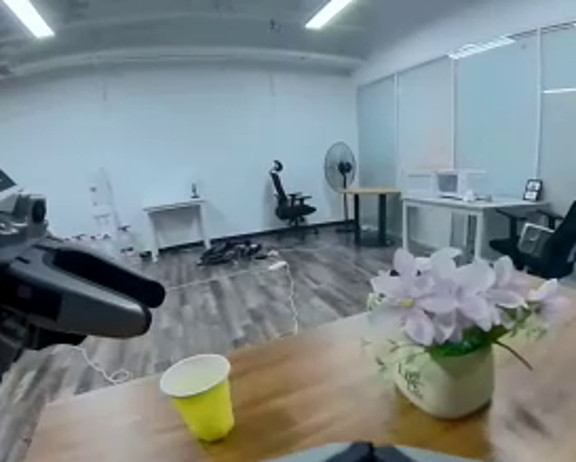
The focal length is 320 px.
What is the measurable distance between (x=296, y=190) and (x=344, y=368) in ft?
16.170

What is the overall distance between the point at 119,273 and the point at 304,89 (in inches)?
213.64

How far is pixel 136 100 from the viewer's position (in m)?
4.520

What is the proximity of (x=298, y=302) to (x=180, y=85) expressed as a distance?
3.796m

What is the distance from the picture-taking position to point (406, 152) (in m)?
4.277

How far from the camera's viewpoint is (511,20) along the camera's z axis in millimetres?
2488

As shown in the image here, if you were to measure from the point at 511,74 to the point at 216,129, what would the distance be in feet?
12.854

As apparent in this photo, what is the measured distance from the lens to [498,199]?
2421 mm

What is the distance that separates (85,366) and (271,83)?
4.518 meters

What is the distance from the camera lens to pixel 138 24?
4.212 metres

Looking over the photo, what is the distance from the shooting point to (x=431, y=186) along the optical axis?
2.891 m

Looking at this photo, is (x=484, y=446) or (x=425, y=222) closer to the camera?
(x=484, y=446)

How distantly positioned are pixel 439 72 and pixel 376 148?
1.616 m

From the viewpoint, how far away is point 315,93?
5.217 meters

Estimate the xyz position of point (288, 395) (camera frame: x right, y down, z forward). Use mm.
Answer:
(-7, 209, 378)

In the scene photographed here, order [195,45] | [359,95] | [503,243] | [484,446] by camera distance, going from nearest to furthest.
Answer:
[484,446]
[503,243]
[195,45]
[359,95]

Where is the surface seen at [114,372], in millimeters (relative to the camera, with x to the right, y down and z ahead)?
(-1121, 830, 1842)

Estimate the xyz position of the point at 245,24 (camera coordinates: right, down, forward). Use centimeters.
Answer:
(-73.4, -308.5, 460.1)

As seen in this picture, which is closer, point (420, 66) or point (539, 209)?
point (539, 209)

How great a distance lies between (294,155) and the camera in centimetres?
520.3

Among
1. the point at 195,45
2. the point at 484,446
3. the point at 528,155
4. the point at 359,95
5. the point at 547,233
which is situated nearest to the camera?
the point at 484,446

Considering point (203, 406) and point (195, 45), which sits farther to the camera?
point (195, 45)

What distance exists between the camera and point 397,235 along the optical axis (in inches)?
172.98
